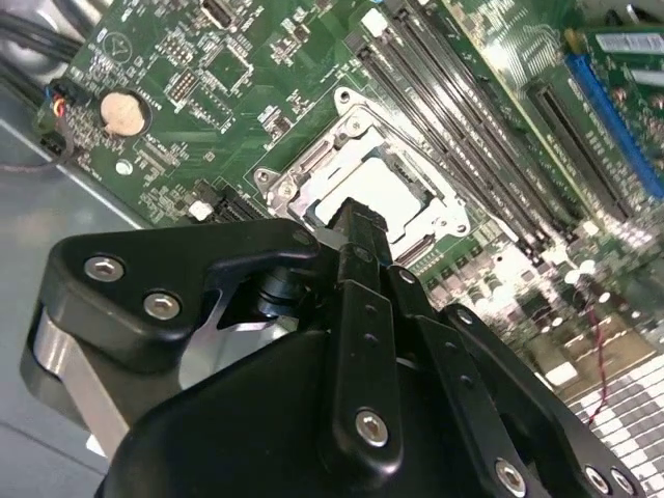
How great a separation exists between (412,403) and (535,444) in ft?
0.113

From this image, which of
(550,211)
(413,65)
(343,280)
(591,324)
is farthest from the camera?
(591,324)

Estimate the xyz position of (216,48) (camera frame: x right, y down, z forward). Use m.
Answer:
(-0.051, -0.089, 0.183)

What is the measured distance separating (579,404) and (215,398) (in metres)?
0.245

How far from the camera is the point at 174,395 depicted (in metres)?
0.065

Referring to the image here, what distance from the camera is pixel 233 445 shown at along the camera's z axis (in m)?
0.059

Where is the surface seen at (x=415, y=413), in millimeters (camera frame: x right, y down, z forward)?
(17, 33, 81)

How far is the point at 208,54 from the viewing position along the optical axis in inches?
7.24

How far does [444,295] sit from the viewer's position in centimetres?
23.9

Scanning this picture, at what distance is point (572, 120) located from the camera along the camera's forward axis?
191 millimetres

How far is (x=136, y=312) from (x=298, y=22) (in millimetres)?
156

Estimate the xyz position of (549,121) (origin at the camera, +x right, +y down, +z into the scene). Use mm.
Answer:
(105, -59, 195)

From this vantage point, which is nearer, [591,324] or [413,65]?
[413,65]

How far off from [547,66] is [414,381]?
17.0 cm

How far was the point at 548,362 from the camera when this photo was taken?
24.5cm

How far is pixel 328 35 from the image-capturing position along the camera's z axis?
18.1 centimetres

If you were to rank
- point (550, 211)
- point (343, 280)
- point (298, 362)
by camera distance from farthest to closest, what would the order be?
point (550, 211)
point (343, 280)
point (298, 362)

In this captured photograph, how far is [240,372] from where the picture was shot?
0.236 ft

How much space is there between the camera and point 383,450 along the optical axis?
6.2 cm

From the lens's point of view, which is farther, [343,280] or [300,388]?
[343,280]

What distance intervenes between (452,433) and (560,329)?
21.8 centimetres

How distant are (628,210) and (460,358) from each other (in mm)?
178

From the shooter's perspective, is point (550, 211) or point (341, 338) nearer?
point (341, 338)
